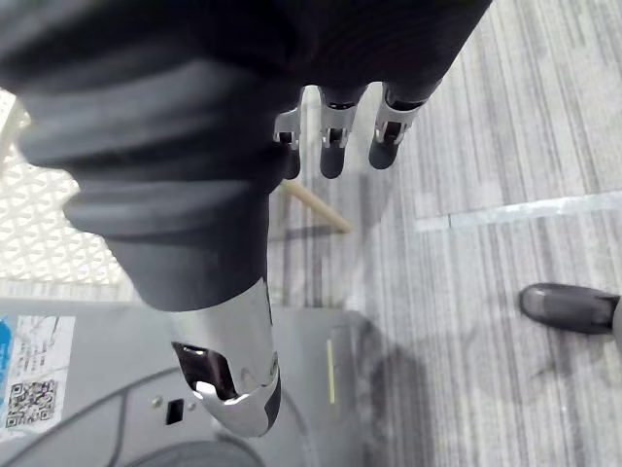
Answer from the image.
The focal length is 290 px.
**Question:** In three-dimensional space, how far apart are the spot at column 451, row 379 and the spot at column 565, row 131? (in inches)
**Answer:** around 18.6 inches

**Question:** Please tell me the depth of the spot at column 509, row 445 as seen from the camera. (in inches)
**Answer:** around 17.8 inches

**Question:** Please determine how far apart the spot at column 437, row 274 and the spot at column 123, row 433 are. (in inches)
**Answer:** around 20.4 inches

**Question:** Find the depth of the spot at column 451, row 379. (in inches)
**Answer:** around 19.9 inches

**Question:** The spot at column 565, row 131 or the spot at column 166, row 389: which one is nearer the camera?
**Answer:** the spot at column 166, row 389

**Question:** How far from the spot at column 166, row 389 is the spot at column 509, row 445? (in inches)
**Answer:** around 20.5 inches

